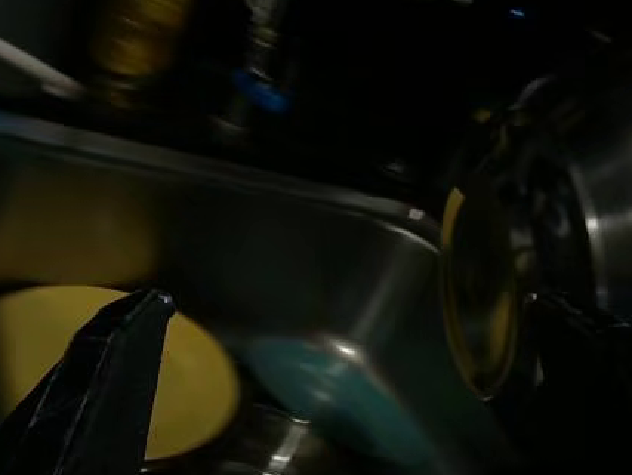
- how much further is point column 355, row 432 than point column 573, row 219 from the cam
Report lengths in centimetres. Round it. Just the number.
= 47
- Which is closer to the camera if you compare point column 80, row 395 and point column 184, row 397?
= point column 80, row 395
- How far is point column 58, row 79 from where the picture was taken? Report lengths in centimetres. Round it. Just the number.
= 44
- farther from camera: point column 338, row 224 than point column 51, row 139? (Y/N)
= Y
